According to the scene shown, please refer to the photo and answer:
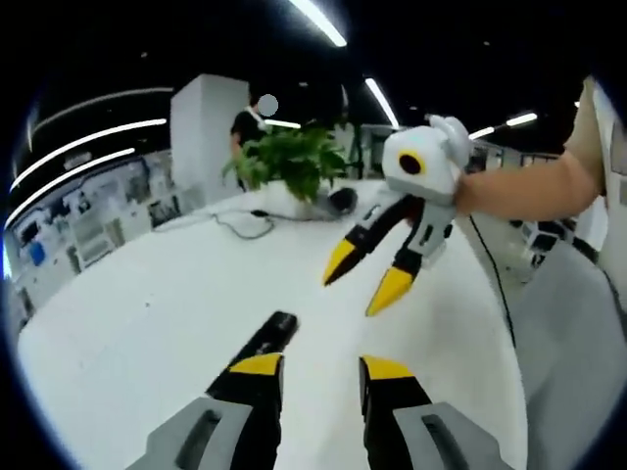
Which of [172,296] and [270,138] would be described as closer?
[172,296]

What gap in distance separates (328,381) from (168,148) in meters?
4.262

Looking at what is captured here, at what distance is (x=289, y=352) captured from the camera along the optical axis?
9.00 inches

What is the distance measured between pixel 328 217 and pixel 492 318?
527 mm

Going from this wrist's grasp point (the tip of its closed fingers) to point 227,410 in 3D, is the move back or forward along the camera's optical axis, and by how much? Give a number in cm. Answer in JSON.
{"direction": "back", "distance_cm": 7.5}

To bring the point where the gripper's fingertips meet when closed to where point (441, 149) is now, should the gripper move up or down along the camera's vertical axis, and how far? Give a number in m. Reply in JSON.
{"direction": "up", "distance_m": 0.145}

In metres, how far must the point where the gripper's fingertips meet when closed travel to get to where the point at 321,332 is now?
0.144

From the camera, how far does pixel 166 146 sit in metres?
2.554

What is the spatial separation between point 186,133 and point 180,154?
36.2cm

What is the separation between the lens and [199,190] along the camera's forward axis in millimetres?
2551

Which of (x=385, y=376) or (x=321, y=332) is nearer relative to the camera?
(x=385, y=376)

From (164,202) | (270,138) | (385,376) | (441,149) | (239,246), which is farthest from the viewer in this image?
(164,202)

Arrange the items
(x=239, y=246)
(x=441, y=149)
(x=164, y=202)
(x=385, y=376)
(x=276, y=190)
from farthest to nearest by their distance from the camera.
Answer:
(x=164, y=202), (x=276, y=190), (x=239, y=246), (x=441, y=149), (x=385, y=376)

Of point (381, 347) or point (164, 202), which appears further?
point (164, 202)

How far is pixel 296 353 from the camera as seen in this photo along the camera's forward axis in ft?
0.743

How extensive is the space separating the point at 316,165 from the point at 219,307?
447mm

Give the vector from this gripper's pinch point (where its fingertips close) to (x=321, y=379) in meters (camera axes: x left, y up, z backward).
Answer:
(0.000, -0.086, -0.070)

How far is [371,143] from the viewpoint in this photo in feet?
11.877

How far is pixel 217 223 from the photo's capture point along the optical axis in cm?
68.1

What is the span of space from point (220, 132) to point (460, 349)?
3382 mm

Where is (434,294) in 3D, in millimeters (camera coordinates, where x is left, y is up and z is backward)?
(-187, -70, -313)

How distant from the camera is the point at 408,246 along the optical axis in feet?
0.588

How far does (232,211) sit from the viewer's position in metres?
0.811

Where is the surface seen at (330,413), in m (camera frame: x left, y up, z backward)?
(-0.006, -0.156, -0.157)

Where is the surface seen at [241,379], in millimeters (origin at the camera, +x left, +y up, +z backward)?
(36, -56, -73)

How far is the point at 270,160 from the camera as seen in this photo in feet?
1.780

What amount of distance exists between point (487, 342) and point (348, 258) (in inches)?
9.31
